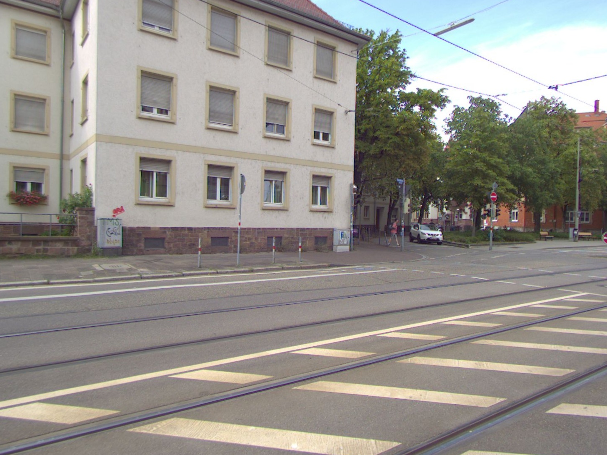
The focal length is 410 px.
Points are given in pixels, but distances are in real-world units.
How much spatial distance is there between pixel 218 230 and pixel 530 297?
1126cm

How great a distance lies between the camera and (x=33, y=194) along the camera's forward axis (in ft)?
56.4

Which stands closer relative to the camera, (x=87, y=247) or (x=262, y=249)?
(x=87, y=247)

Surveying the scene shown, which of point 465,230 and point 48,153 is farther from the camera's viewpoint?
point 465,230

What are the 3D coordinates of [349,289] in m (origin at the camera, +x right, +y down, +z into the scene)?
(0.97, 1.29, 9.09)

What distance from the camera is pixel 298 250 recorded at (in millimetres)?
15573

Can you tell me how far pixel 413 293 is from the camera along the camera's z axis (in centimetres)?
870

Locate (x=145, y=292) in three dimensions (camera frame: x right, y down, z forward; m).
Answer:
(-3.04, 1.20, 7.73)

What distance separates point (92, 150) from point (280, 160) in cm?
784

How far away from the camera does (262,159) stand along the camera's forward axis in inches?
701

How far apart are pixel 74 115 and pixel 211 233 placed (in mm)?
7399

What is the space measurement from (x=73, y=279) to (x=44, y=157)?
11151mm

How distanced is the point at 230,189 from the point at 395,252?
8662mm

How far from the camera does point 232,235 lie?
16.9m

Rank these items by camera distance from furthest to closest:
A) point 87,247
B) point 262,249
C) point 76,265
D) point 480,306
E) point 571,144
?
point 571,144 > point 262,249 > point 87,247 > point 76,265 > point 480,306

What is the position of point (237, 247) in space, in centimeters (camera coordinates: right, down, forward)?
(-226, 64, 1379)

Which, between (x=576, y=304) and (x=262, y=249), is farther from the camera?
(x=262, y=249)

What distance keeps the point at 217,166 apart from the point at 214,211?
180 centimetres

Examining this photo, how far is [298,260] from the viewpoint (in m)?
15.0

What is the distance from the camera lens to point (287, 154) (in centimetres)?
1861

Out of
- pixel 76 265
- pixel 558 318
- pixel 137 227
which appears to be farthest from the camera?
pixel 137 227

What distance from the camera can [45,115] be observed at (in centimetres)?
1761

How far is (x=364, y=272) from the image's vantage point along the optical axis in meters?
11.9
